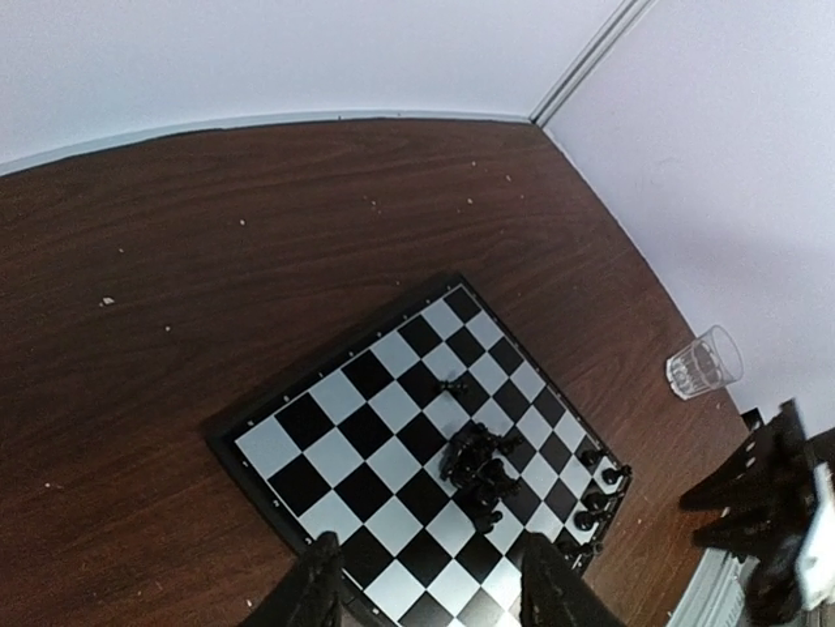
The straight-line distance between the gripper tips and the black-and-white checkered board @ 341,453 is 21 cm.
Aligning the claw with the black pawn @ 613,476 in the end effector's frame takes 18 cm right and 21 cm down.
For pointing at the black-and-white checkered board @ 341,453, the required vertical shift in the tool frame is down.
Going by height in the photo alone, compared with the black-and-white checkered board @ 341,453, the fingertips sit lower.
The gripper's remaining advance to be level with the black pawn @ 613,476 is 23 cm.
